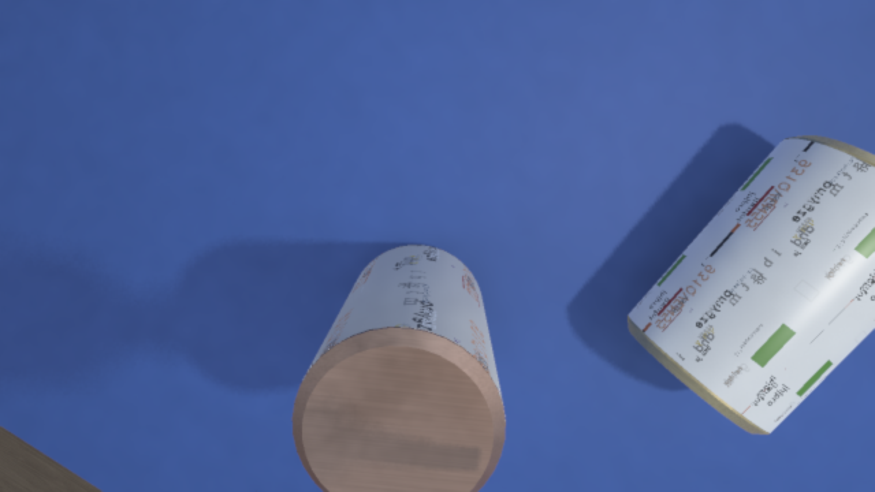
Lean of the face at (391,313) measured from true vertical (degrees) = 0 degrees
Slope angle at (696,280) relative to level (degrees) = 70 degrees
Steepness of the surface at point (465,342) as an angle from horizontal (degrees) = 89 degrees
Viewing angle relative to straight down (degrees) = 13 degrees
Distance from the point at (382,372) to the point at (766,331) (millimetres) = 149 mm
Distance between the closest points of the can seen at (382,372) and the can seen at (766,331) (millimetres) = 64 mm
